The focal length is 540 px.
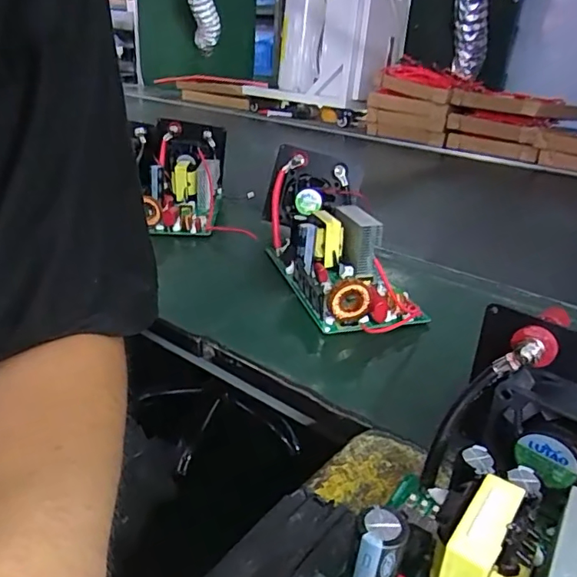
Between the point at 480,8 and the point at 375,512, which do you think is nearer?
the point at 375,512

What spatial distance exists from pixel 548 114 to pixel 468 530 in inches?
59.06

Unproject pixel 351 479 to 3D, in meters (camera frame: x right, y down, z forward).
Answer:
(0.032, 0.098, 0.276)

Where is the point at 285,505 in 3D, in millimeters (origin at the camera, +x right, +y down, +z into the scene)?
(-1, 104, 258)

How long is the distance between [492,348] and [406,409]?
0.10m

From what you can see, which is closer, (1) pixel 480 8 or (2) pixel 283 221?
(2) pixel 283 221

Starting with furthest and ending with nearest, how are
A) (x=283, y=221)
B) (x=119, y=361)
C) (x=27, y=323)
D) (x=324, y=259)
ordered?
(x=283, y=221), (x=324, y=259), (x=119, y=361), (x=27, y=323)

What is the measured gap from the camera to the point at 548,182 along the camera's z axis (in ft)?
4.34

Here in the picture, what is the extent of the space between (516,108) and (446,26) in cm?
63.9

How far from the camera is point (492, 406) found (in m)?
0.25

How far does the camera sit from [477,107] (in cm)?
134.0

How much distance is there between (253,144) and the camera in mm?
1870

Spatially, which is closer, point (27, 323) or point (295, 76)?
point (27, 323)

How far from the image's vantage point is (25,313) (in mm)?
265

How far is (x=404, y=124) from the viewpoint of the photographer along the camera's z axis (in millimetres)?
1404

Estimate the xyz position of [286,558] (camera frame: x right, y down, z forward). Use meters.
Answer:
(-0.001, 0.117, 0.233)

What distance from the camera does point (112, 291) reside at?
30.2 centimetres

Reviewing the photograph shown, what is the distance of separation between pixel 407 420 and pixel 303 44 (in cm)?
160.9

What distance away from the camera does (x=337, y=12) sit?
1.57 metres

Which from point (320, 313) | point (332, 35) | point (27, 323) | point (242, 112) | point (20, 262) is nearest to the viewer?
point (20, 262)

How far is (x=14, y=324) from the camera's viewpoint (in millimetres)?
264

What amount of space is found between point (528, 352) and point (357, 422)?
125mm

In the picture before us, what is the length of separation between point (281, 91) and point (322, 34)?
0.23m
